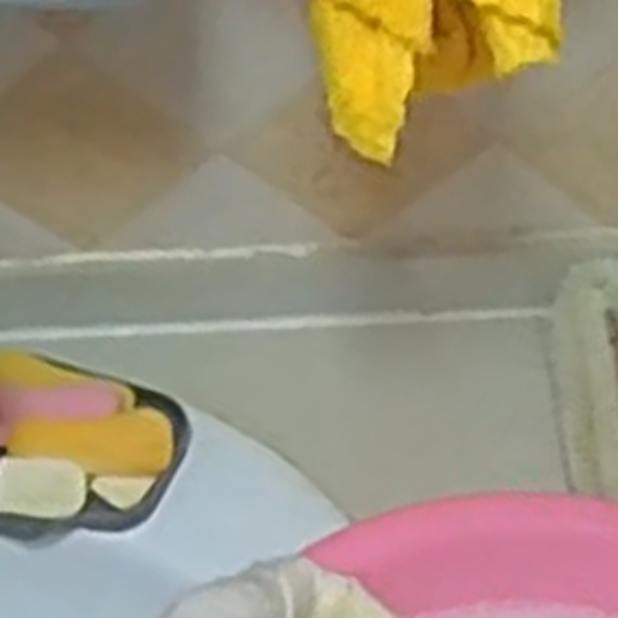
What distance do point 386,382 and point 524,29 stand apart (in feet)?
1.249

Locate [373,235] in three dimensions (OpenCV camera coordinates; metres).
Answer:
(0.036, -0.041, 0.866)

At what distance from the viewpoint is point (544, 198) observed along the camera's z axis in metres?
0.861

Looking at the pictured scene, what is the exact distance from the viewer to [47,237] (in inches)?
33.24

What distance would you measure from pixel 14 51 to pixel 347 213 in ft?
0.672

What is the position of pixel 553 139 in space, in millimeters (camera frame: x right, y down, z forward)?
(132, -91, 823)

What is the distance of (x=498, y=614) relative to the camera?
694 mm

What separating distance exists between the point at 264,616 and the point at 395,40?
0.226 metres

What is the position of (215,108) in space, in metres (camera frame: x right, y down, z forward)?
(-0.048, -0.103, 0.786)

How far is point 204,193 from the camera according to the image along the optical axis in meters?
0.834

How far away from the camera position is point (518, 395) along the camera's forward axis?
0.869m

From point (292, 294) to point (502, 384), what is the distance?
0.429 ft

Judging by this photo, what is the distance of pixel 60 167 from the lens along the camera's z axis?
812 millimetres

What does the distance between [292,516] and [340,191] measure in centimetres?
17.5

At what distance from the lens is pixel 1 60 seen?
76.1 cm

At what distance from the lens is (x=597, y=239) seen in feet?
2.898

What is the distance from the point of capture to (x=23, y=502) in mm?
782

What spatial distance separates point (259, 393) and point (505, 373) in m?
0.139

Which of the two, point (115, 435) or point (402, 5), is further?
point (115, 435)
